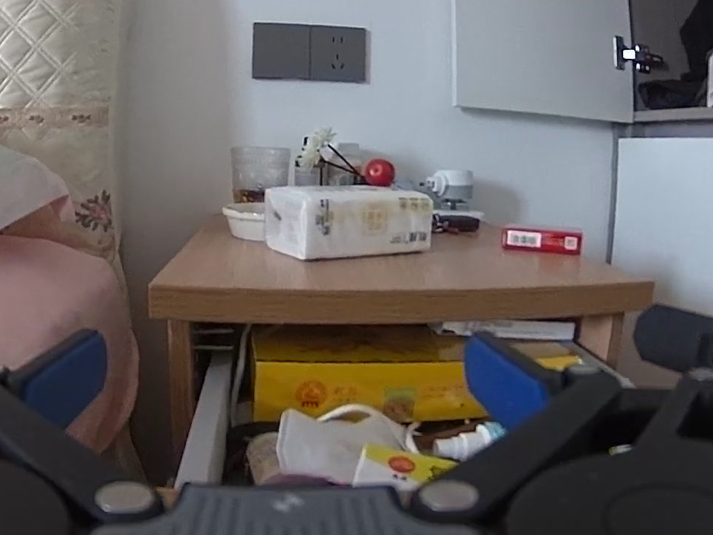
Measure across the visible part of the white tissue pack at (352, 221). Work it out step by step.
Real size ≈ 15.5 cm
Edge pixels: (264, 223), (431, 220)
Apparent size = √((431 − 264)² + (223 − 220)²) = 167 px
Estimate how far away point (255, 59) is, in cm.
79.3
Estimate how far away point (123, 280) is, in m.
0.72
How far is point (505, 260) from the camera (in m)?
0.48
